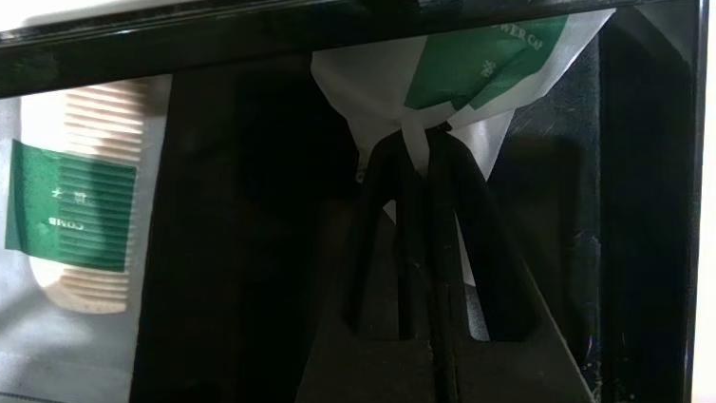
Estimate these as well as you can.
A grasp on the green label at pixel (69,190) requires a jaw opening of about 2.9cm.
